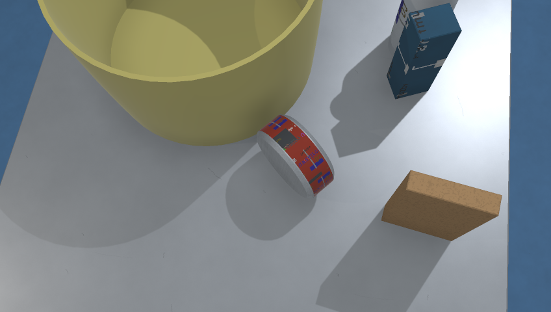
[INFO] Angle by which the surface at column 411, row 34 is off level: 90 degrees
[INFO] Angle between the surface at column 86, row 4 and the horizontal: 88 degrees
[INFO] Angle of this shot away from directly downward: 19 degrees
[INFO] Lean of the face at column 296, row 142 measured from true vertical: 88 degrees
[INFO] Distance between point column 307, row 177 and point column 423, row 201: 106 mm
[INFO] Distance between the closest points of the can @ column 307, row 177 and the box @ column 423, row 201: 58 mm
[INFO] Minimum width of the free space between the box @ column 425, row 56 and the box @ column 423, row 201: 122 mm
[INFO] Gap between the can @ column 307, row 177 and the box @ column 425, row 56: 120 mm
